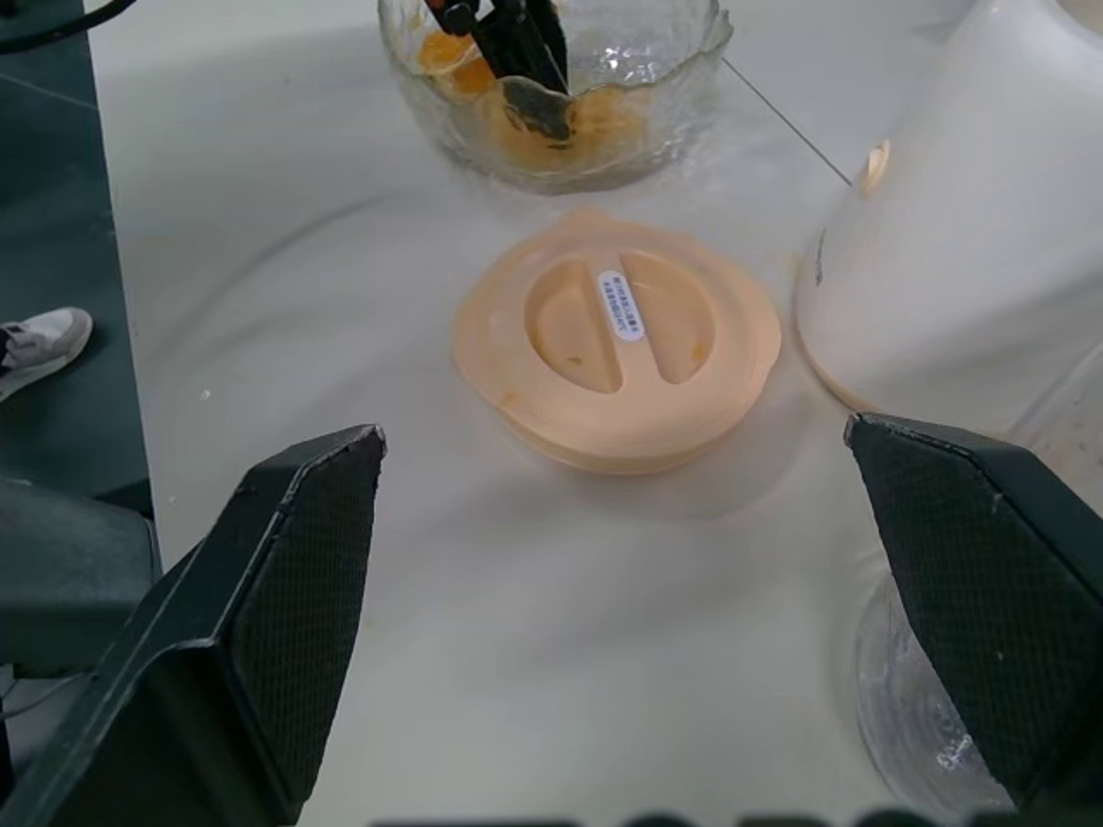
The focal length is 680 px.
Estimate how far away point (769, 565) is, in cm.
25.4
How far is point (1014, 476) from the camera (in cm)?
7.1
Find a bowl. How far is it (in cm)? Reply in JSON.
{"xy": [641, 55], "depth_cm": 41.2}
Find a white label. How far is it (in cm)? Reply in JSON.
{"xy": [617, 297], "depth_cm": 29.0}
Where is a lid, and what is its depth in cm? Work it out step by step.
Pixel: (623, 345)
Edge pixels: (507, 253), (727, 431)
Apparent span = √((727 - 507)² + (431 - 253)²) = 283 px
Physical span ≈ 12.5 cm
Distance from the camera = focal length · physical span / apparent span = 680 · 12.5 / 283 = 30.0 cm
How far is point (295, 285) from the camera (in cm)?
32.1
